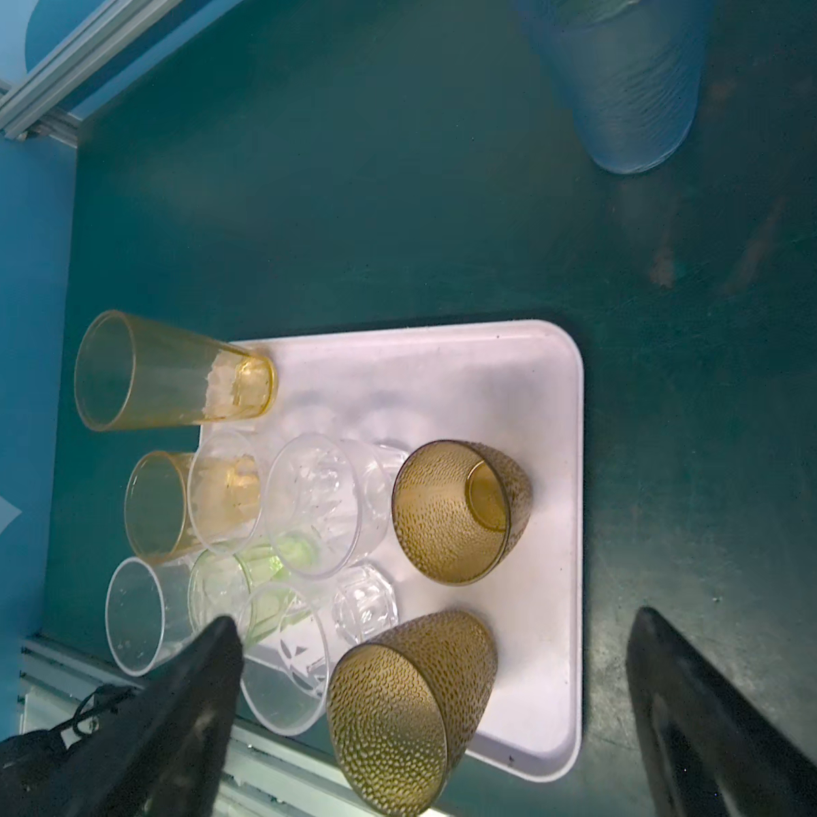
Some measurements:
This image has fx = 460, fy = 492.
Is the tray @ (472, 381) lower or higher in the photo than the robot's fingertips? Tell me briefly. The tray @ (472, 381) is higher in the photo.
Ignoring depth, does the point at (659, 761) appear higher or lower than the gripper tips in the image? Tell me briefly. The point at (659, 761) is lower in the image.
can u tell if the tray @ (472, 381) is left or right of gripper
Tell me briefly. My answer: right.
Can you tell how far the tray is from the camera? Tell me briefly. 34.4 centimetres, roughly.
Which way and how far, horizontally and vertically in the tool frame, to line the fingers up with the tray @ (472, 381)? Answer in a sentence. It's 4.0 centimetres to the right and 7.0 centimetres down in the gripper's frame.
